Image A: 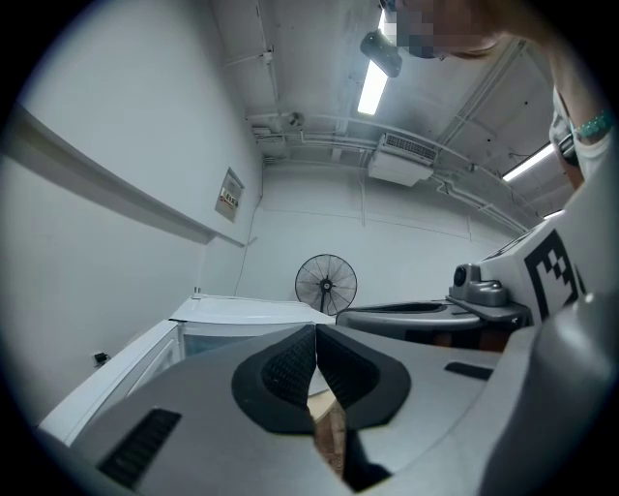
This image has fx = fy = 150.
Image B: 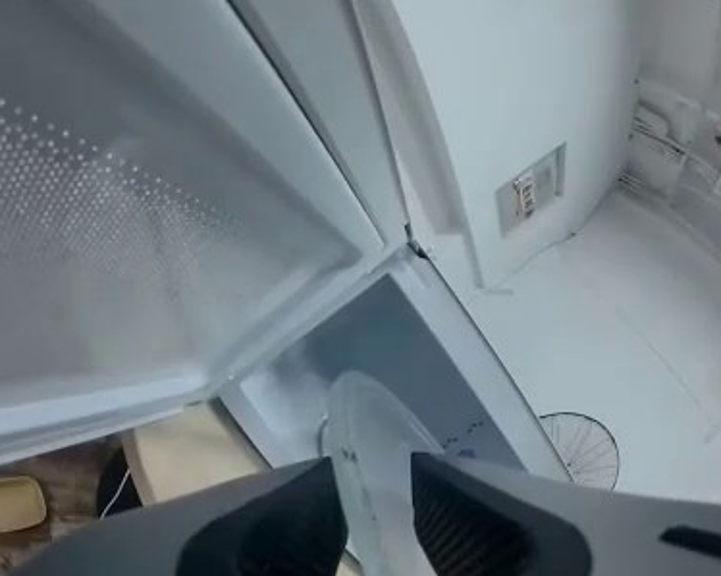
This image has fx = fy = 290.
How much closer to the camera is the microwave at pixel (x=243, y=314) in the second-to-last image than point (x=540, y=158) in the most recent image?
103 centimetres
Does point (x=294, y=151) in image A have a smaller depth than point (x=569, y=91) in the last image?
no
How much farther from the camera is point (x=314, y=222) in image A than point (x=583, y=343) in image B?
64 centimetres
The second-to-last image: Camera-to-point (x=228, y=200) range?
160 centimetres
